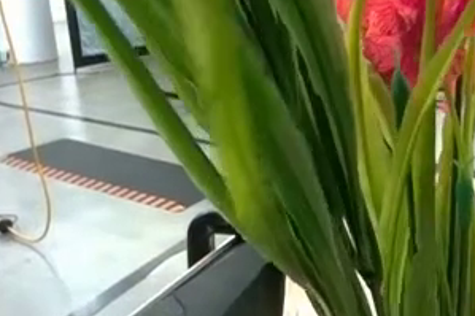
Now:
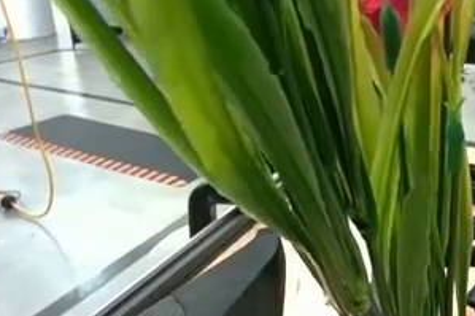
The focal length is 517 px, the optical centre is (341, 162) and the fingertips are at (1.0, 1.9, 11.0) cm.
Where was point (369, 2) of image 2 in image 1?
[382, 61]
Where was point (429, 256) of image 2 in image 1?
[438, 312]
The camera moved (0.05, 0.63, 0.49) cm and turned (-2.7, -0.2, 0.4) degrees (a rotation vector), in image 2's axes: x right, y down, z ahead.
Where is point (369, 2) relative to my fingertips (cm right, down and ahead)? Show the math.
Match in image 1: (382, 61)
Lens distortion: small
Without the rotation = (382, 61) rotated by (2.7, 0.2, -0.4) degrees = (383, 35)
Shift in y = 35 − 2 = 33 px
Pixels from centre = 35 − 162 = -127 px
Depth = (focal length × move down − pixels from centre × move ahead) / shift = (517 × 0.63 − (-127) × 0.49) / 33 = (325.71 − (-62.23)) / 33 = 387.94 / 33 = 11.8 cm
Right of the camera = (x − centre x) × depth / focal length = (369 − 341) × 11.8 / 517 = 0.6 cm
Down from the camera = (y − centre y) × depth / focal length = (2 − 162) × 11.8 / 517 = -3.7 cm
From the fingertips = (right, down, depth) − fingertips = (0.6, -3.7, 11.8) − (1.0, 1.9, 11.0) = (-0.4, -5.6, 0.8) cm
Between the fingers? no
